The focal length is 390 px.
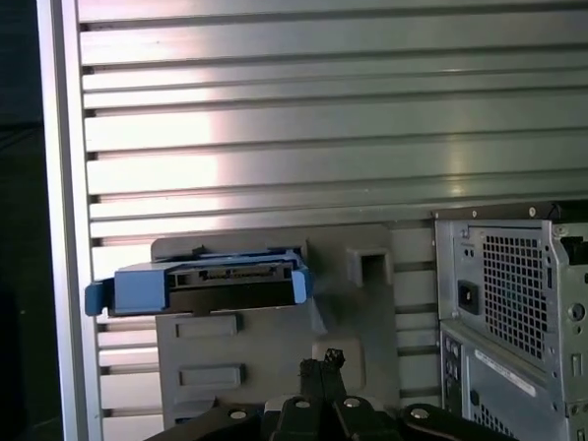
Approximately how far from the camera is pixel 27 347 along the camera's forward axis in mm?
1119

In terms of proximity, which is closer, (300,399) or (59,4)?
(300,399)

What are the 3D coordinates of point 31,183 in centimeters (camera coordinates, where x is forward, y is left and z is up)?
(112.6, 76.3, 10.7)

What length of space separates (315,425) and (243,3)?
36.6cm

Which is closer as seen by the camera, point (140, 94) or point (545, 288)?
point (545, 288)

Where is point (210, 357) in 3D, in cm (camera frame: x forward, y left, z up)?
(34.8, 7.5, -12.3)

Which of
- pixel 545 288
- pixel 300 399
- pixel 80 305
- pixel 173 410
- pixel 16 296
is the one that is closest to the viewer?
pixel 300 399

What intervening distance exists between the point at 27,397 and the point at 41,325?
0.698 ft

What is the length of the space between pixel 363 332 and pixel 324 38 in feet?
0.90

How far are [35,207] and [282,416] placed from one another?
126.8 centimetres

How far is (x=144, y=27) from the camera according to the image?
36.0cm

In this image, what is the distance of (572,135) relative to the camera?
0.36 meters

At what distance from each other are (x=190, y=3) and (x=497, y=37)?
11.36 inches

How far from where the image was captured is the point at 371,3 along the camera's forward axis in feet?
1.18

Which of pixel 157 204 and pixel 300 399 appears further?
pixel 157 204

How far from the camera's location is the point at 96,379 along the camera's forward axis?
1.166ft

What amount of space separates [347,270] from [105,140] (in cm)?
25.1

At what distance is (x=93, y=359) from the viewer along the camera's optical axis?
35.6 centimetres

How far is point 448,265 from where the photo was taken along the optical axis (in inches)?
13.73

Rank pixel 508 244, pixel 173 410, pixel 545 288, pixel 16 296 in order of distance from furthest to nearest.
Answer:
pixel 16 296, pixel 173 410, pixel 508 244, pixel 545 288

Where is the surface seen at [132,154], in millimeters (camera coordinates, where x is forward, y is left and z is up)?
(360, 149, 61)

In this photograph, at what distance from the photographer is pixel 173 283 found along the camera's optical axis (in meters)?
0.20

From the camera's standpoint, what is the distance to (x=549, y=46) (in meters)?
0.36
